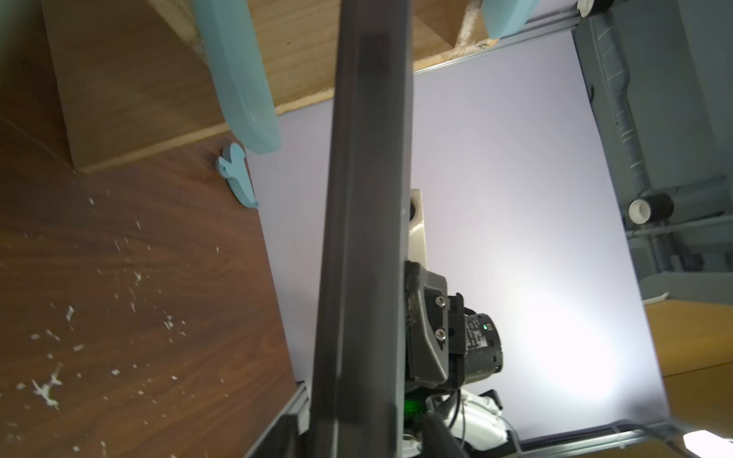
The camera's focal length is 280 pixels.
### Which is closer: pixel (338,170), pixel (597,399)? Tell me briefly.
That's pixel (338,170).

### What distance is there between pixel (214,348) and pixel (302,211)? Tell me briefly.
16.1 inches or so.

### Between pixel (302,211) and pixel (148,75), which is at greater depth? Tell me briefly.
Pixel (302,211) is more distant.

